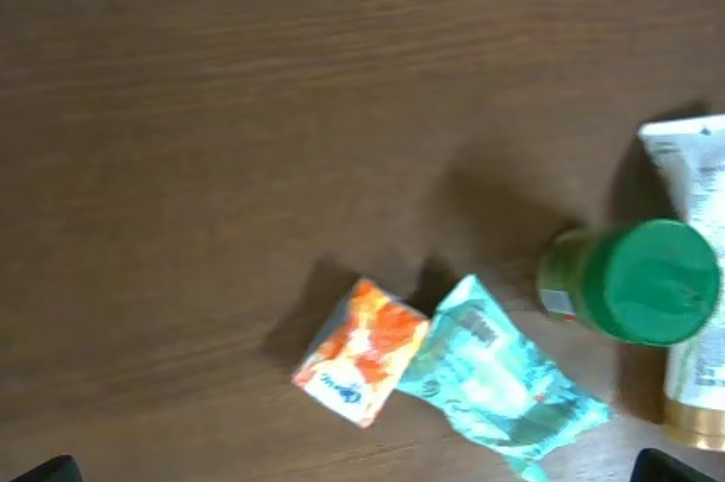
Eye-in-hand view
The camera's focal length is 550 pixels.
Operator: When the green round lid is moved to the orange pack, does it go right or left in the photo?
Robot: Left
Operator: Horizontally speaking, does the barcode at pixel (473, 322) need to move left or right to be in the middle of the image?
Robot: Left
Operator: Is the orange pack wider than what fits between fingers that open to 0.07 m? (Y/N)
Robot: N
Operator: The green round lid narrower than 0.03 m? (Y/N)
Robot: N
